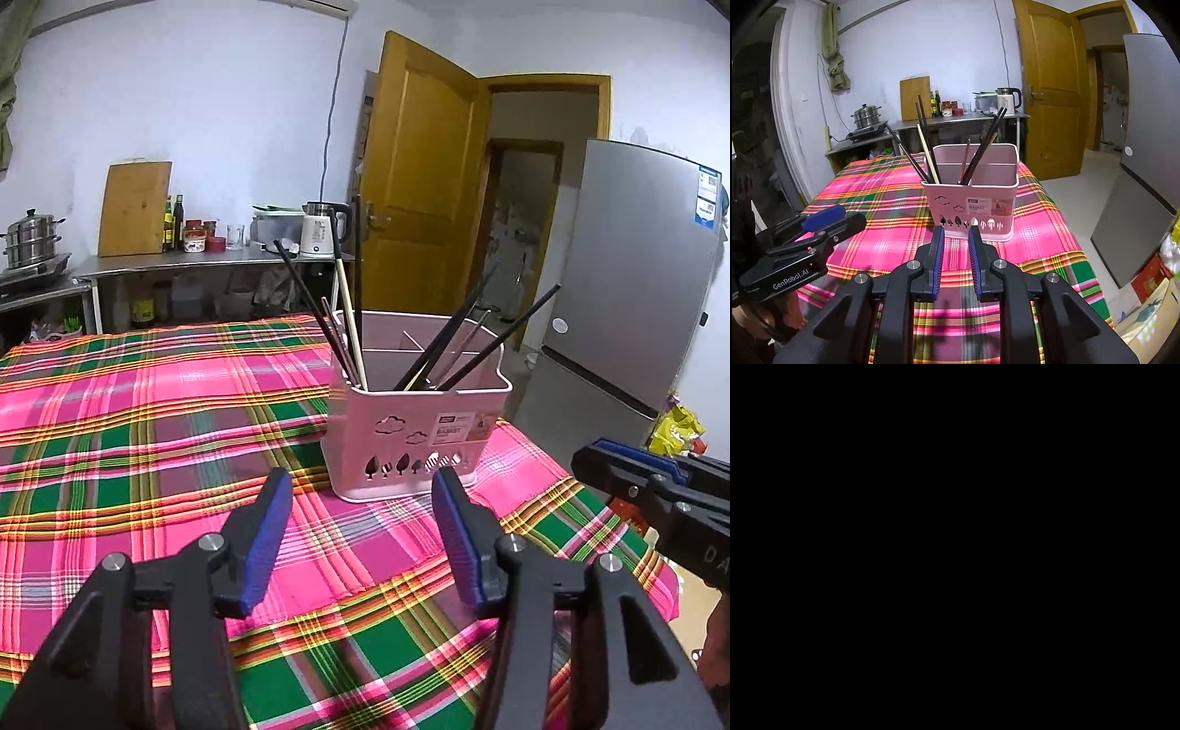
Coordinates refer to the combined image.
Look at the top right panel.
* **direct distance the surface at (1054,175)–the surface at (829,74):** 2.67 m
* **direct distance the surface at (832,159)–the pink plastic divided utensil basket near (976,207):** 1.61 m
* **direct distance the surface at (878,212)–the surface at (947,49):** 1.70 m
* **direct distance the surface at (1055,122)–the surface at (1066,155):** 0.41 m
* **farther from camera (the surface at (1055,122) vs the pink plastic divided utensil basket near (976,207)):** the surface at (1055,122)
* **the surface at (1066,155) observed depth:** 1.56 m
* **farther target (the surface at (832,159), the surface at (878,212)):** the surface at (832,159)
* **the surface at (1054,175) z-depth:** 1.67 m
